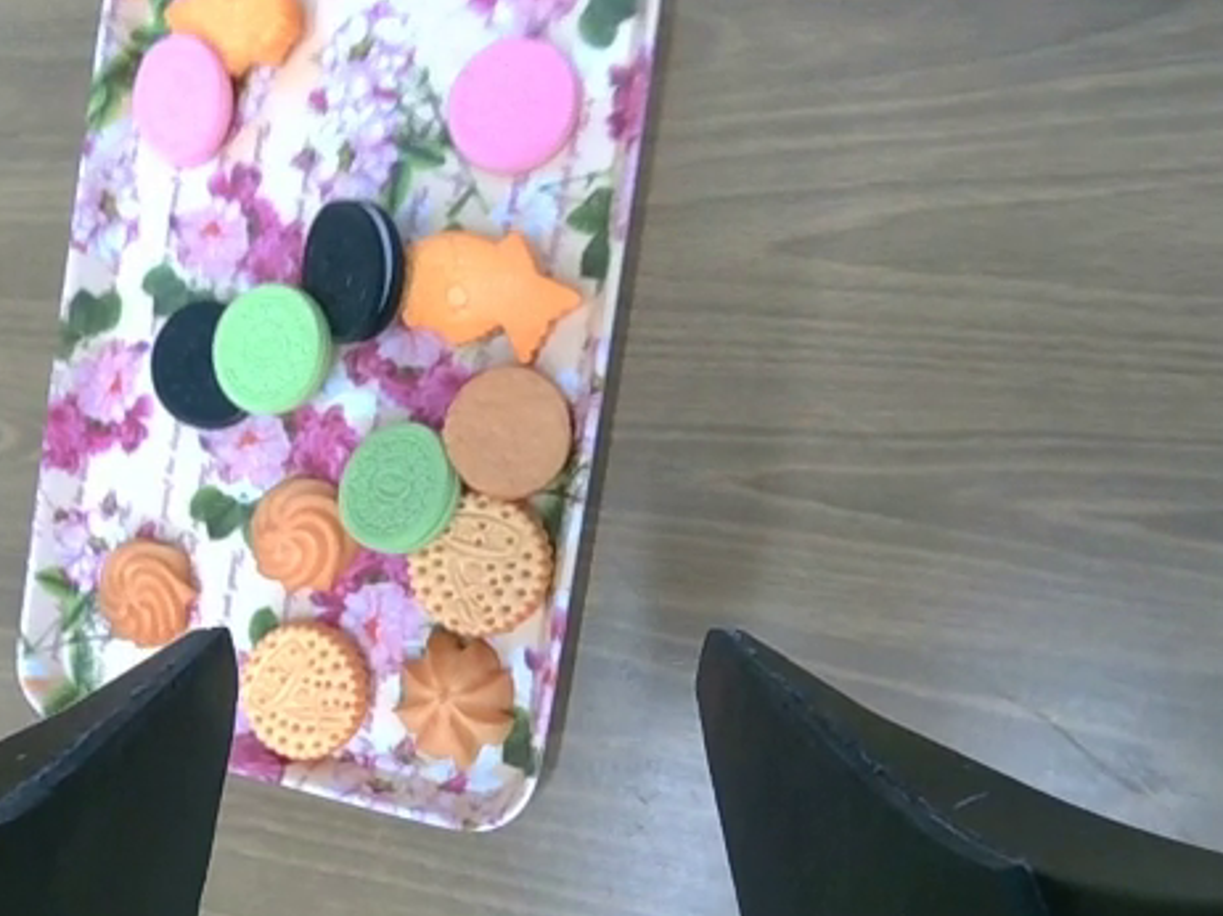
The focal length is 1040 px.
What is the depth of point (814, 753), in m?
0.105
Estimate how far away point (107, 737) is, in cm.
10.5
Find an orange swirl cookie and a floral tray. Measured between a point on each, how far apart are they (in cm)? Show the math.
Orange swirl cookie: pixel (146, 586), depth: about 38.0 cm
Floral tray: pixel (334, 125), depth: about 37.0 cm
Offset in the image plane: about 18.0 cm
Depth offset = 38.0 - 37.0 = 1.0 cm
Straight-line distance = sqrt(offset in the image plane^2 + depth offset^2) = sqrt(18.0^2 + 1.0^2) = 18.0 cm
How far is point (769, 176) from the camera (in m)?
0.320
